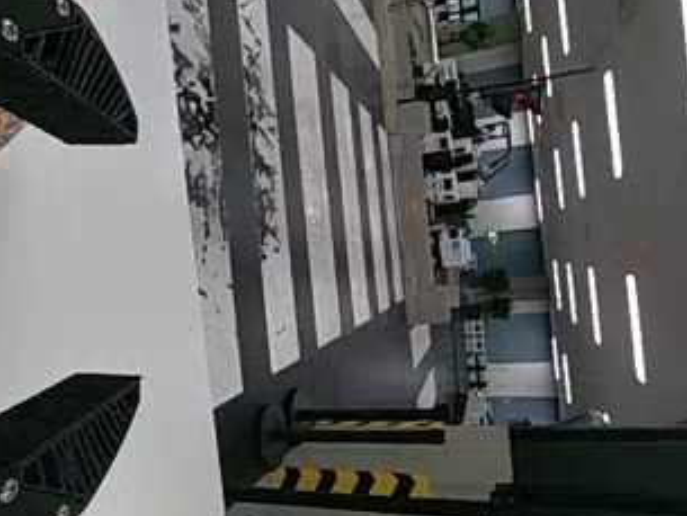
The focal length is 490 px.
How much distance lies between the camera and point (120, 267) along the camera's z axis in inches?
22.85

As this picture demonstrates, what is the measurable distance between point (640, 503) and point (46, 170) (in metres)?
1.62

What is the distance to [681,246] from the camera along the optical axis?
429.1 centimetres

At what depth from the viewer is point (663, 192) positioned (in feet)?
15.15

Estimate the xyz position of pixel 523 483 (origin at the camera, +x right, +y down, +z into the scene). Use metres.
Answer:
(0.531, 0.668, 1.477)

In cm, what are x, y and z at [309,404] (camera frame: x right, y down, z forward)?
(-21.5, 91.7, 305.3)

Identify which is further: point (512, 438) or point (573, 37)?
point (573, 37)

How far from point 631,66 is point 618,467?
5017 mm

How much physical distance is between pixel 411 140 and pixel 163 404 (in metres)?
7.32

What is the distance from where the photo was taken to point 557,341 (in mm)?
12703

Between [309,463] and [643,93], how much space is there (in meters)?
4.76

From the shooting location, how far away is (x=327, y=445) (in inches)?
103.91

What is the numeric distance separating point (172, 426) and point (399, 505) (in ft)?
3.57

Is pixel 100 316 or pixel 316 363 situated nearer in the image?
pixel 100 316

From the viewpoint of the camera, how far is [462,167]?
31.784ft

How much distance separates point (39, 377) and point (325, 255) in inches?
125.95

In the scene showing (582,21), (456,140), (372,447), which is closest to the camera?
(372,447)

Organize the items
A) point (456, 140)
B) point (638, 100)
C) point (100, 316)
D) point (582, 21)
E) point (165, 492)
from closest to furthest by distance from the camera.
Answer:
point (100, 316) < point (165, 492) < point (638, 100) < point (582, 21) < point (456, 140)

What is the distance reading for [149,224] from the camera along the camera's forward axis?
0.64 metres

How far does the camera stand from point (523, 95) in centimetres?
618.0

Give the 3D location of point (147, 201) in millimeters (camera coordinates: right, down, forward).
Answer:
(-264, -76, 642)

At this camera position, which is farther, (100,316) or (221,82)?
(221,82)

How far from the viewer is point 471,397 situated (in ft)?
41.20
